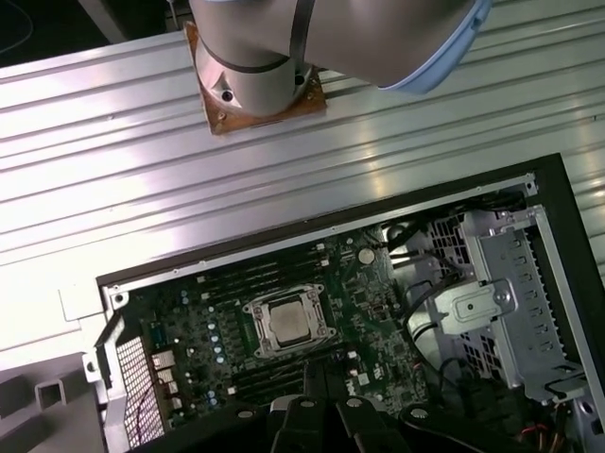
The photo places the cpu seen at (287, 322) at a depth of 18.0 inches.
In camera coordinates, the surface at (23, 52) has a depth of 52.7 inches.
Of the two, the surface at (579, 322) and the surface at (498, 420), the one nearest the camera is the surface at (579, 322).
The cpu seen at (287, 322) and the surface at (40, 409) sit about 11.4 inches from each other.
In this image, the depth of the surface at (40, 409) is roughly 16.0 inches.
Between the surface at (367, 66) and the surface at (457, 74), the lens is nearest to the surface at (367, 66).
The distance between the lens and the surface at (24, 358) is 17.9 inches.
